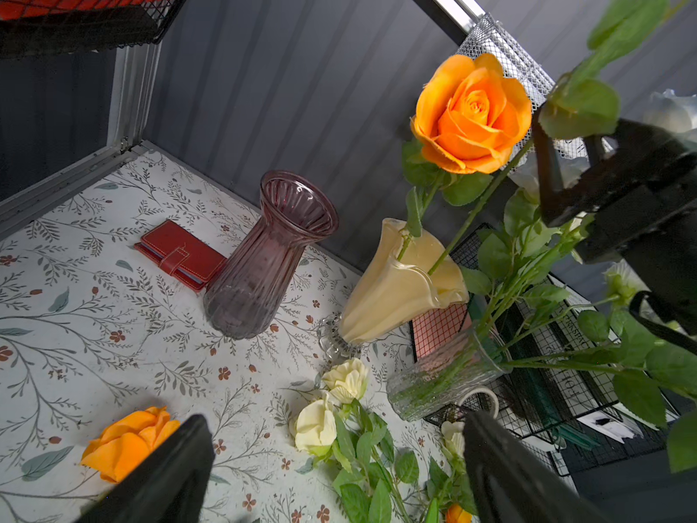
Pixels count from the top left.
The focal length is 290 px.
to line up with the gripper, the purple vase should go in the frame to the right.
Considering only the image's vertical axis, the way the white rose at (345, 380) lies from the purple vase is down.
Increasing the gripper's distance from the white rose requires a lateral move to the left.
